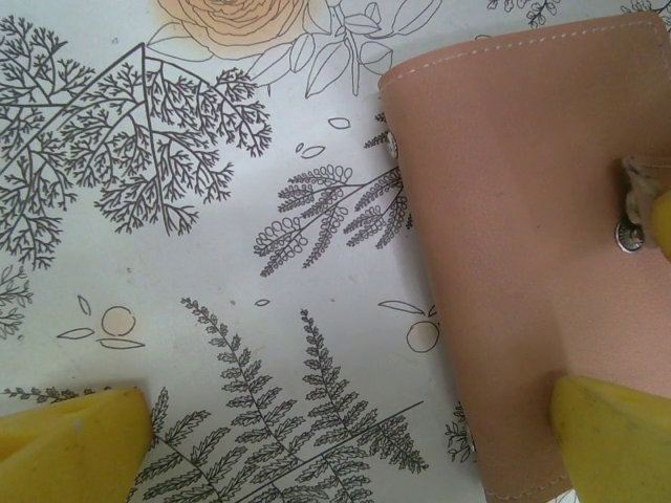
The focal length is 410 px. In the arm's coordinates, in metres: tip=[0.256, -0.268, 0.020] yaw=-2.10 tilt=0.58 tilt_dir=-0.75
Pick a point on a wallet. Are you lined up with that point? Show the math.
Wallet: at (514, 128)
Spot straight below the gripper: (343, 395)
Offset right in the image ≈ 0.037 m
Offset up in the image ≈ 0.061 m
Image right, in the arm's axes = (cos(yaw), sin(yaw)) = (cos(-2.10), sin(-2.10)) = (-0.505, -0.863)
Image up, in the arm's axes = (-sin(yaw), cos(yaw)) = (0.863, -0.505)
Move = offset right · image right + offset up · image up = 0.037 · (-0.505, -0.863) + 0.061 · (0.863, -0.505) = (0.034, -0.063) m
New position = tip + move = (0.256, -0.268) + (0.034, -0.063) = (0.290, -0.331) m
Length of the move = √(0.034² + (-0.063)²) = 0.072 m
Lined up (within 0.02 m)? 0.072 ≥ 0.02, so no
